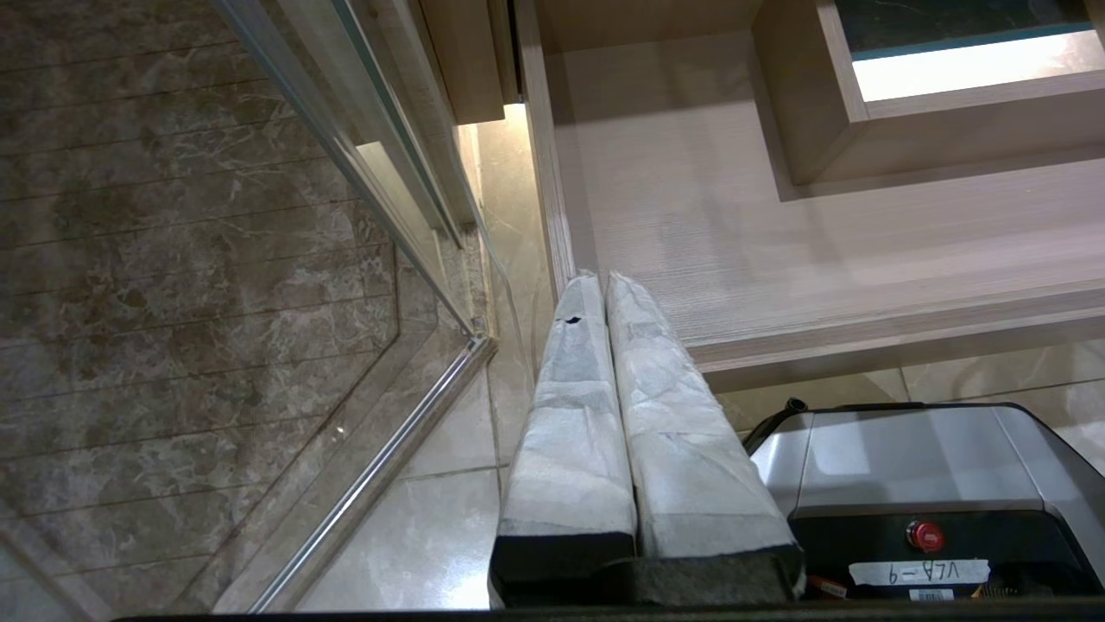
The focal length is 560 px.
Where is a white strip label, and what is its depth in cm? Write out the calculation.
Location: (920, 573)
Opposite edges: (850, 574), (989, 572)
Size in the image = √((989 - 850)² + (574 - 572)²) = 139 px
Physical size ≈ 12.8 cm
Distance from the camera = focal length · physical size / size in the image = 560 · 12.8 / 139 = 51.6 cm
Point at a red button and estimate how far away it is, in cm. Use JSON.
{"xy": [925, 536], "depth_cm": 51.5}
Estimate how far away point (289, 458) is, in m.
0.76
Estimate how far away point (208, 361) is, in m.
0.79
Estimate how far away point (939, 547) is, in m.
0.51
